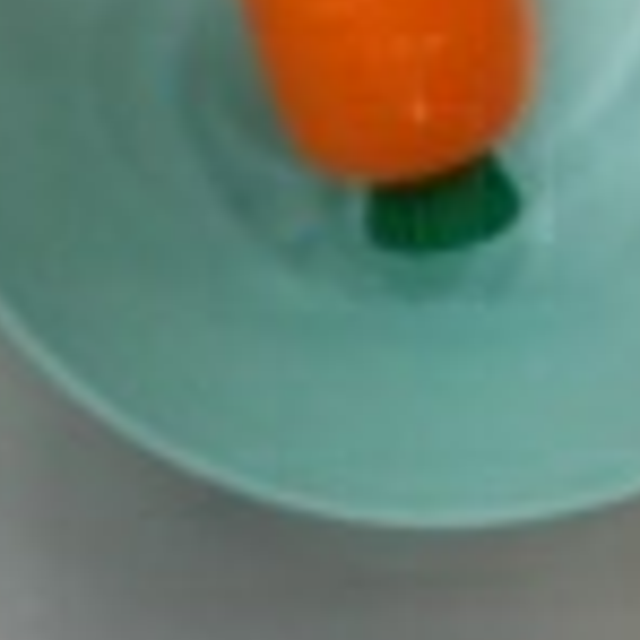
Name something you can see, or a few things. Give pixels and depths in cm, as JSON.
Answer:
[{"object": "carrot", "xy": [384, 30], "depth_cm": 15.2}, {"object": "bowl", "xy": [47, 324], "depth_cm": 14.9}]

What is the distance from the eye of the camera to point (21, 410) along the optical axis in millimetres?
203

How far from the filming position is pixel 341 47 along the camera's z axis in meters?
0.154

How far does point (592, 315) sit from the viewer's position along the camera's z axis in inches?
7.21

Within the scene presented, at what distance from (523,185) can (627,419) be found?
0.138 ft

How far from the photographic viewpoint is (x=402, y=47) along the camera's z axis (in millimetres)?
154

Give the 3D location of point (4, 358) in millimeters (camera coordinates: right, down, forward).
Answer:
(-49, 6, 200)

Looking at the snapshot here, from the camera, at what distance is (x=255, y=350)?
17.4 cm

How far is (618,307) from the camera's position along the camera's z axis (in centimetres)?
18.2

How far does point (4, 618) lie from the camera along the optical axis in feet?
0.707

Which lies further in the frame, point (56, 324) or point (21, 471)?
point (21, 471)

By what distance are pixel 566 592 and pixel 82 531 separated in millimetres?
82

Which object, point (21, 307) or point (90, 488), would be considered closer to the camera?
point (21, 307)

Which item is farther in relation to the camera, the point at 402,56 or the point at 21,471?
the point at 21,471

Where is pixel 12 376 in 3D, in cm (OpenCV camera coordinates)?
(-4.8, 0.9, 20.2)

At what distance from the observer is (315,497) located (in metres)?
0.156

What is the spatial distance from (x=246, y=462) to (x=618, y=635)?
0.099 meters
